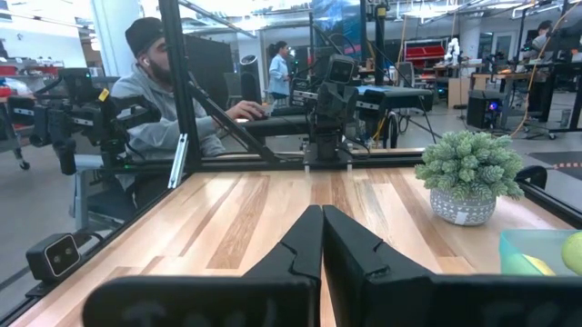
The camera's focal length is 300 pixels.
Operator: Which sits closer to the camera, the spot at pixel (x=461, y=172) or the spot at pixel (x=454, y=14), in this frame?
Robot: The spot at pixel (x=461, y=172) is the nearer one.
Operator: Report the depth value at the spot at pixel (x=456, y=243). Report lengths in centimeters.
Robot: 42.2 cm, roughly.
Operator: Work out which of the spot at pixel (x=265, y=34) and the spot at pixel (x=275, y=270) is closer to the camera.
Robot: The closer one is the spot at pixel (x=275, y=270).
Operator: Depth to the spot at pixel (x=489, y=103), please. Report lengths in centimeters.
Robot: 402.3 cm or so.
